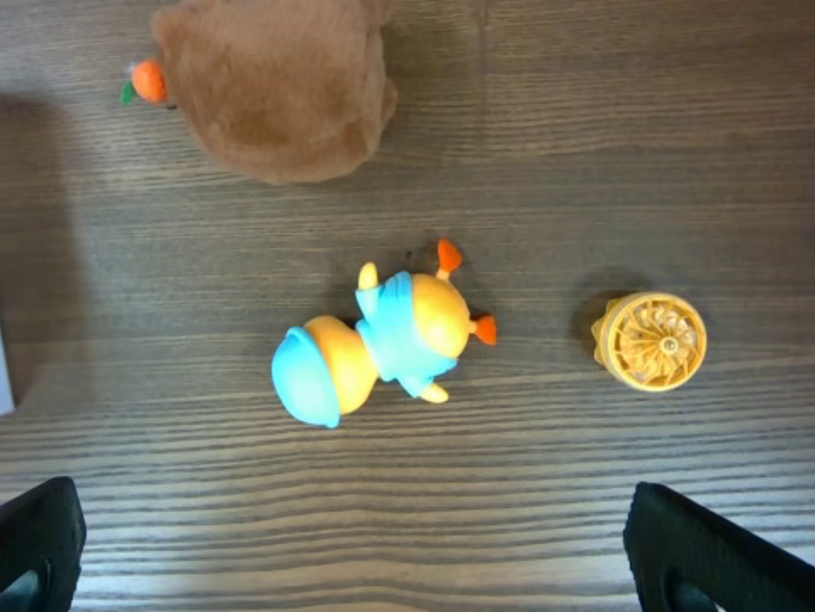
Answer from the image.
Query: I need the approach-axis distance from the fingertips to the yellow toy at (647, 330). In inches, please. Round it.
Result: ~7 inches
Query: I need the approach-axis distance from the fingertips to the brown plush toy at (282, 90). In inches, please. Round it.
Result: ~6 inches
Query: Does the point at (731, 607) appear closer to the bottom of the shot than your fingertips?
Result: yes
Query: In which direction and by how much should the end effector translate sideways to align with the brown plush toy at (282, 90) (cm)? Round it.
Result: left 3 centimeters
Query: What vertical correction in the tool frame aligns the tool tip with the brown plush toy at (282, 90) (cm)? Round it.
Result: up 6 centimeters
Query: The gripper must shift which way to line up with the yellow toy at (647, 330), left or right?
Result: right
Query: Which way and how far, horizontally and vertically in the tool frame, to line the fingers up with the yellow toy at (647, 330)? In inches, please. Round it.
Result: right 6 inches / down 2 inches
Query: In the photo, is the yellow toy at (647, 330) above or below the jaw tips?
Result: above
